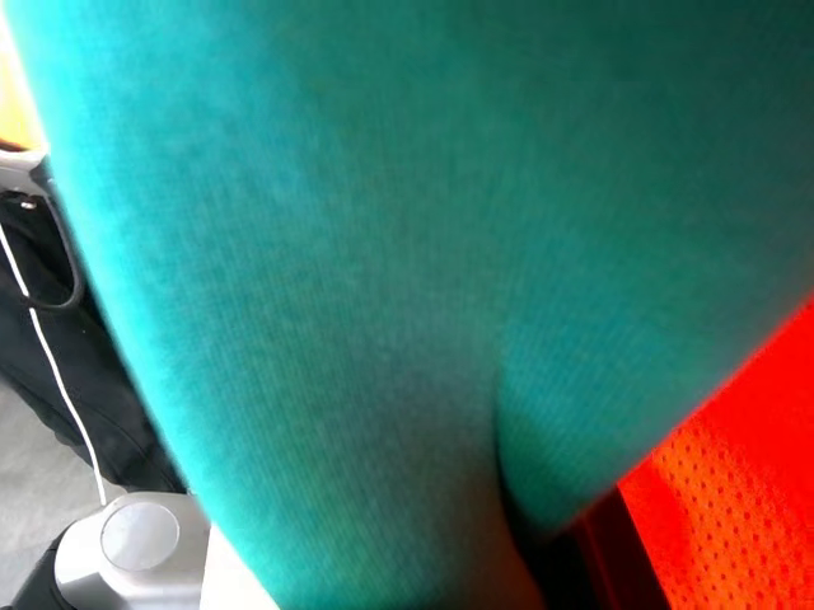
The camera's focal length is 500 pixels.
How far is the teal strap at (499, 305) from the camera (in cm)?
5.6
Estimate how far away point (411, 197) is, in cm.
5.0
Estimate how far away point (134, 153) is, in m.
0.047
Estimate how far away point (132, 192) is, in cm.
4.8
